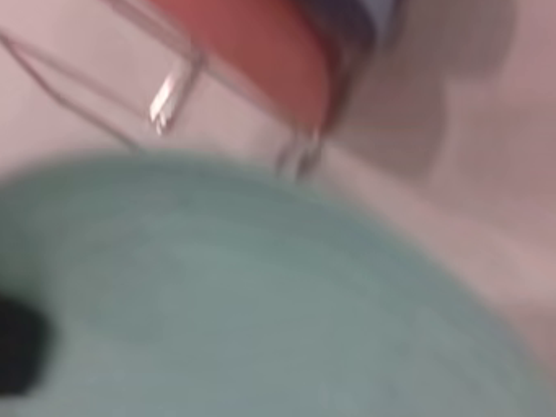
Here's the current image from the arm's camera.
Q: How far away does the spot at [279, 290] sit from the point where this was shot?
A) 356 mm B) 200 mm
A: B
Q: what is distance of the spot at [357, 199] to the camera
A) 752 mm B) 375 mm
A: B
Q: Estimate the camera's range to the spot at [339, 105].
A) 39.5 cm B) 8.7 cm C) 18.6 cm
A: A
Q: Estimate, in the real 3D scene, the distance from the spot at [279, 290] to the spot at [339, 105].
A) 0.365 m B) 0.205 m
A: B
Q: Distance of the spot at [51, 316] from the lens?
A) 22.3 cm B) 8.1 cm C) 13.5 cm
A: A
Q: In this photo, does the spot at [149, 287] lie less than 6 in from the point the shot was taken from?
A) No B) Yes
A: A
